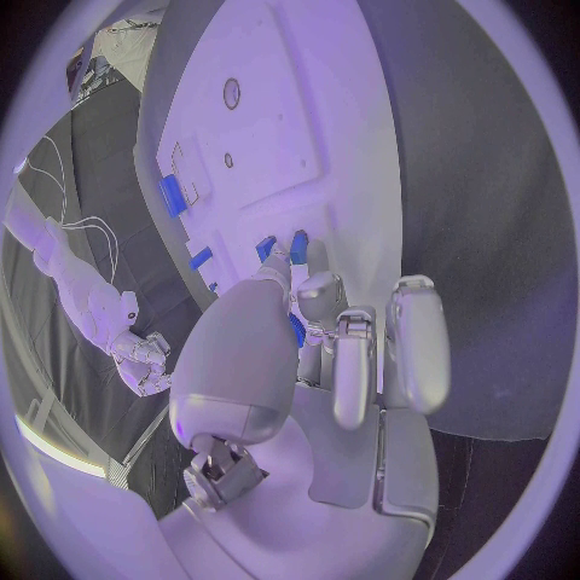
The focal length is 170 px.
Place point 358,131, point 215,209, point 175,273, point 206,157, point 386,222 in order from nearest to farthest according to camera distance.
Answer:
point 358,131, point 386,222, point 206,157, point 215,209, point 175,273

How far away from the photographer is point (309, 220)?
0.423 feet

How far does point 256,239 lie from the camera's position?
0.590ft

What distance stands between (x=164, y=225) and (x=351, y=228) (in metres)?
0.607

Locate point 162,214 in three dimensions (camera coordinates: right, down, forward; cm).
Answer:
(-43.1, -20.3, 41.9)

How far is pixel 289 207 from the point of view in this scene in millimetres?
134

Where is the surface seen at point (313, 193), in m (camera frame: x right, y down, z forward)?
(0.016, -0.060, 0.118)

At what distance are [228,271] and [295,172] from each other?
19.1 centimetres

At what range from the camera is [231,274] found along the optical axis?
0.264 meters

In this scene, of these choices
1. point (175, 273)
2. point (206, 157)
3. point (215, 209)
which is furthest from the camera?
point (175, 273)

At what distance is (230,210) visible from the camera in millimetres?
185

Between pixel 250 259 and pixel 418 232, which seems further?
pixel 250 259

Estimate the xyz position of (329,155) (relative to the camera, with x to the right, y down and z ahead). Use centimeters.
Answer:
(2.5, -7.4, 9.6)

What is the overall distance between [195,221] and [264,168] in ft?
0.705

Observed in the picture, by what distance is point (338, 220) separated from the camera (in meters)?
0.119

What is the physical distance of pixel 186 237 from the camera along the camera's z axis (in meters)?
0.366

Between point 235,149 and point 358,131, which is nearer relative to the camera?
point 358,131

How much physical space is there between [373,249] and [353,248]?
0.65 inches

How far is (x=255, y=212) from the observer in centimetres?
16.1

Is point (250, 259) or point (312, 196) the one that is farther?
point (250, 259)

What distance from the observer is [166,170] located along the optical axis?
9.70 inches

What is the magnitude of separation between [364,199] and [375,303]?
0.074 metres

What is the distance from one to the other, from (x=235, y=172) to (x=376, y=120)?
132mm
